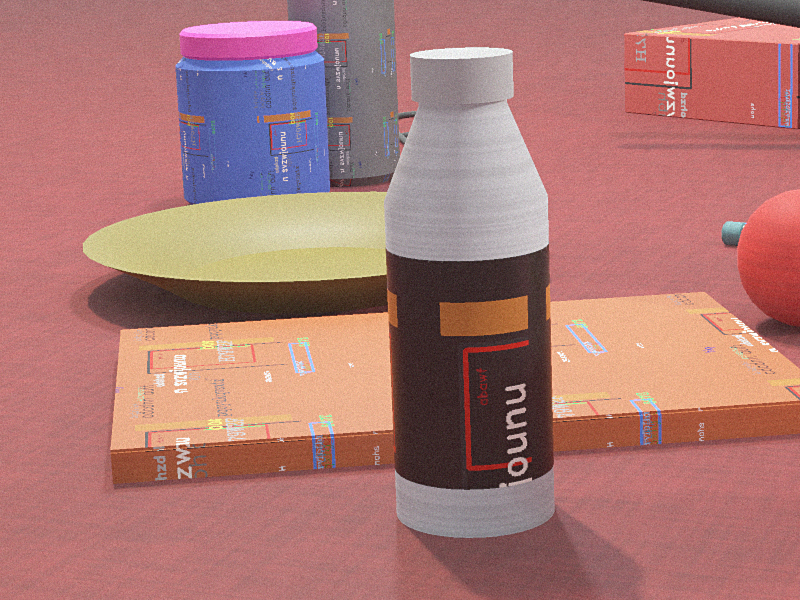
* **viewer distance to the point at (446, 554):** 22.3 in
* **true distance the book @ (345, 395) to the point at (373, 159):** 19.7 in
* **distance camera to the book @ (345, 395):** 27.3 in
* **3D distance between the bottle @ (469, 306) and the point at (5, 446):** 8.2 in
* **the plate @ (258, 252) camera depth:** 38.7 in
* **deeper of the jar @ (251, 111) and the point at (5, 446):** the jar @ (251, 111)
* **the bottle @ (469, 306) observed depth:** 22.2 in
